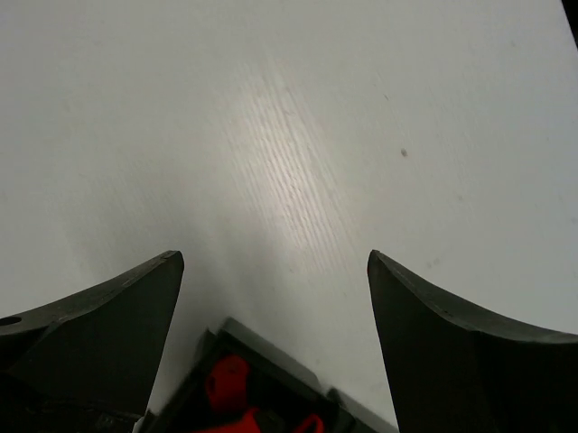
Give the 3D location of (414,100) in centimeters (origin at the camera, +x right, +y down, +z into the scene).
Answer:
(12.2, -11.8, 34.2)

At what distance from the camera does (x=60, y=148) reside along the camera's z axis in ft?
1.00

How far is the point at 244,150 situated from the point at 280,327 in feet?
0.55

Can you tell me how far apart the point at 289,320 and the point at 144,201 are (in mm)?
171

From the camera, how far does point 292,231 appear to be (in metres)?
0.33

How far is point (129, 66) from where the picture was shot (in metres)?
0.31

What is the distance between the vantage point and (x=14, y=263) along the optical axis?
0.989ft

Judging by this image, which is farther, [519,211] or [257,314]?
[519,211]

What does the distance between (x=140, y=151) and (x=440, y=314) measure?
0.30 meters

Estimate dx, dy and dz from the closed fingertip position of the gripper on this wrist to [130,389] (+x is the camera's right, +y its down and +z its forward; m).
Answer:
(-0.040, 0.033, -0.046)

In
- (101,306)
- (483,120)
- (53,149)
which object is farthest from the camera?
(483,120)

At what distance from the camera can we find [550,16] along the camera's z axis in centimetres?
35.6

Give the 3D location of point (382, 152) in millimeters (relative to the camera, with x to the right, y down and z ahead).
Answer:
(89, -66, 339)

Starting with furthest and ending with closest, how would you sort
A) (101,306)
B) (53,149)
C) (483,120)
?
(483,120) → (53,149) → (101,306)

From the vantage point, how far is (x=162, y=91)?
31.3cm

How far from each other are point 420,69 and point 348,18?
8.5 centimetres

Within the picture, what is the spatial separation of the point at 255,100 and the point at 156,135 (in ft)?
0.31

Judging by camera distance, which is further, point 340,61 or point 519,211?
point 519,211

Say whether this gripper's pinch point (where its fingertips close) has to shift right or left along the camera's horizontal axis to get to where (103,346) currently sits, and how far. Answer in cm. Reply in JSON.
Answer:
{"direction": "left", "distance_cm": 4.0}

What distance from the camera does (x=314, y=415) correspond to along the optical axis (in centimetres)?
25.3

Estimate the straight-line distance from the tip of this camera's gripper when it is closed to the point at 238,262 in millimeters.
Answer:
181

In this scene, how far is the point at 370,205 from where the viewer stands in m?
0.34

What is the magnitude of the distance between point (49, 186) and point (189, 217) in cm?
12.2

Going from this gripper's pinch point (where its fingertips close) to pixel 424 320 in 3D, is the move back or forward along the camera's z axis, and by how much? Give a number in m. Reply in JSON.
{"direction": "back", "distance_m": 0.059}

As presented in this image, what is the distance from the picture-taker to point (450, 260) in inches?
13.78

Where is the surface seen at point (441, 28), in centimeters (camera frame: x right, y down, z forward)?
(14.9, -19.0, 34.3)
